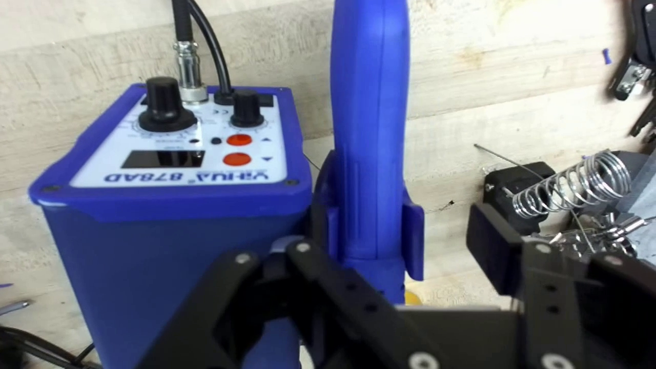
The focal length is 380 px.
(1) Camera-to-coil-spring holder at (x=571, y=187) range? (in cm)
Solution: 24.9
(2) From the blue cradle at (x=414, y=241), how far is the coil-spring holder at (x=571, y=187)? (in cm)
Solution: 13.7
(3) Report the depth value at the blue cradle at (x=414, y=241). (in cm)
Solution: 18.7
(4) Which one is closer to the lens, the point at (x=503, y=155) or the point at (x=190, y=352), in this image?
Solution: point at (x=190, y=352)
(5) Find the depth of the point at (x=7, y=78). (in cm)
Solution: 22.8
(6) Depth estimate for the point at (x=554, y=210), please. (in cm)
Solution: 26.8
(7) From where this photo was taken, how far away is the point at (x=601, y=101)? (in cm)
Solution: 30.4
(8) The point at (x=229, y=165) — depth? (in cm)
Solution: 15.9
